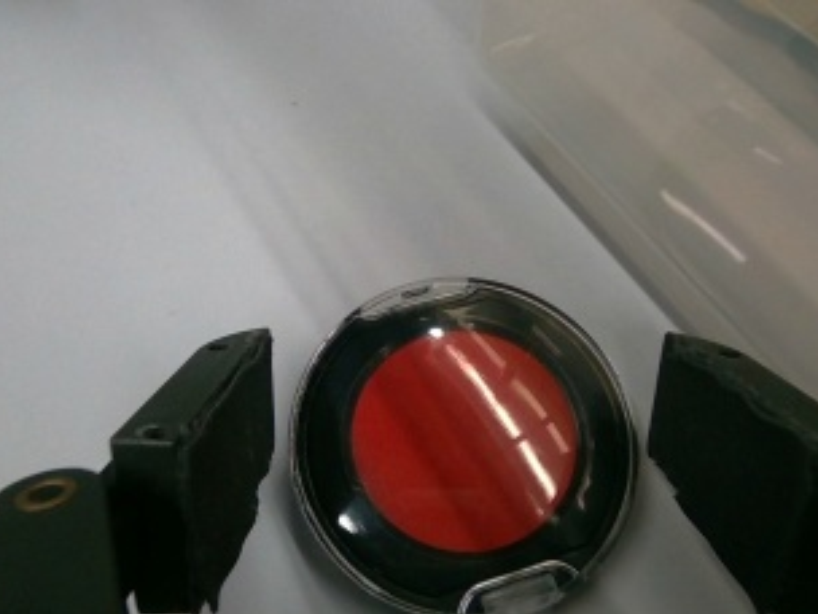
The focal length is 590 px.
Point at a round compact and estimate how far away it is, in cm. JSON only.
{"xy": [461, 448], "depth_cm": 10.5}
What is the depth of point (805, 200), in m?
0.139
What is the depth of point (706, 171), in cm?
14.3
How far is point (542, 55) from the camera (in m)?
0.158
